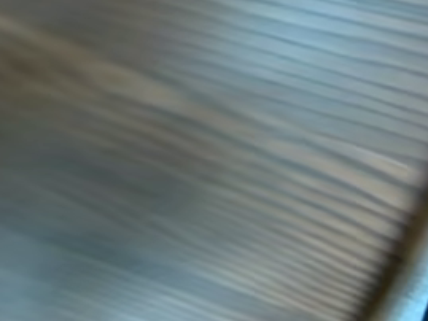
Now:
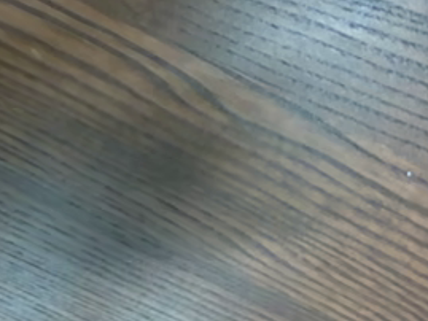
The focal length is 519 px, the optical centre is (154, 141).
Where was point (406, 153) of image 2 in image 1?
[282, 112]
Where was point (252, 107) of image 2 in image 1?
[122, 78]
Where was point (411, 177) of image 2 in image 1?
[290, 136]
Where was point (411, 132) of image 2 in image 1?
[284, 91]
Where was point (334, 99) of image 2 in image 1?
[203, 64]
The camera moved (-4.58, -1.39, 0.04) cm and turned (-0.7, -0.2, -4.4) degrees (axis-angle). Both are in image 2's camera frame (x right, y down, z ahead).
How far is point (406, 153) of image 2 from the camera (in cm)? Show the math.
Same point in image 1: (282, 112)
Lens distortion: small
Corrected for the turn = (282, 112) rotated by (0.7, 0.2, 4.4) degrees = (286, 116)
Shift in x = 286 - 406 = -120 px
Pixels from centre = 286 - 154 = 132 px
Depth = (focal length × move right - pixels from centre × move ahead) / shift = (519 × (-4.58) - 132 × 0.04) / (-120) = (-2377.02 - 5.28) / (-120) = -2382.3 / (-120) = 19.9 cm
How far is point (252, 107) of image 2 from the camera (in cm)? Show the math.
Same point in image 1: (122, 78)
Lens distortion: small
Corrected for the turn = (122, 78) rotated by (0.7, 0.2, 4.4) degrees = (129, 69)
Shift in x = 129 - 252 = -123 px
Pixels from centre = 129 - 154 = -25 px
Depth = (focal length × move right - pixels from centre × move ahead) / shift = (519 × (-4.58) - (-25) × 0.04) / (-123) = (-2377.02 - (-1)) / (-123) = -2376.02 / (-123) = 19.3 cm
